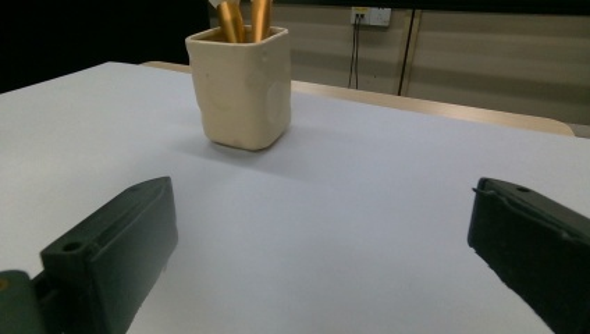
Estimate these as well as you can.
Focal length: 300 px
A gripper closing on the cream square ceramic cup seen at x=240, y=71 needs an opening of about 9.4 cm.
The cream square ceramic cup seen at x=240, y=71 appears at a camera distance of 26.2 cm.
